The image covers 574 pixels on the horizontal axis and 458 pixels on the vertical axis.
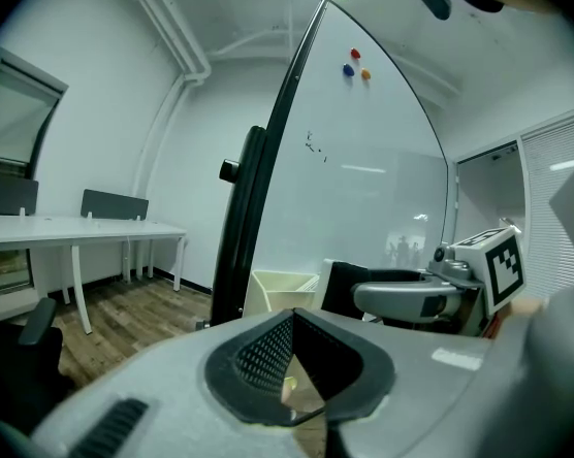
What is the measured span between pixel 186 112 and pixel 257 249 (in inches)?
99.23

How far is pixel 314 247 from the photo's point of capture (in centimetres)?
23.0

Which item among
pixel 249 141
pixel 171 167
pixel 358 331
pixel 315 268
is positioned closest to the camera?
pixel 358 331

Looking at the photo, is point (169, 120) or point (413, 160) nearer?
point (413, 160)

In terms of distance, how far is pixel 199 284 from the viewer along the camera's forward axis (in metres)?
1.757

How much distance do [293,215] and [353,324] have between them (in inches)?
6.01

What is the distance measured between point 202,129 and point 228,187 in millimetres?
884

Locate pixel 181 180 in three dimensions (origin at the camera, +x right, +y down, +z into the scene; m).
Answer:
(-1.306, -0.618, 1.681)

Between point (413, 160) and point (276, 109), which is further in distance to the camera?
point (413, 160)

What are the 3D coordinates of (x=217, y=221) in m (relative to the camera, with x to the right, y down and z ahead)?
(-0.806, -0.094, 1.716)

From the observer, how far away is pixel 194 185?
169.2 cm

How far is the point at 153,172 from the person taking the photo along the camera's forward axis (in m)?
1.537

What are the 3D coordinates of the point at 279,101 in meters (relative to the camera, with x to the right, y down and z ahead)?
(-0.010, -0.171, 0.176)

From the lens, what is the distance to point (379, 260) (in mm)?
331

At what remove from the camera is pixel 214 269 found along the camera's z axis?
1.747m

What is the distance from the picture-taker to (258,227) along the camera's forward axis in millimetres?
185

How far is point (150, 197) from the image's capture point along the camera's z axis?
164.2cm

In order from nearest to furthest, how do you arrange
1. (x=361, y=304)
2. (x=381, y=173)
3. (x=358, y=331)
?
(x=358, y=331), (x=361, y=304), (x=381, y=173)

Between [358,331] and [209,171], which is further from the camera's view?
[209,171]

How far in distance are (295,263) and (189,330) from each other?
1.485 meters

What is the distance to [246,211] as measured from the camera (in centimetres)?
16.9

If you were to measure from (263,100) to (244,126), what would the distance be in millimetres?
442

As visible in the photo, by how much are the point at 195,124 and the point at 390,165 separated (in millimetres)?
2296
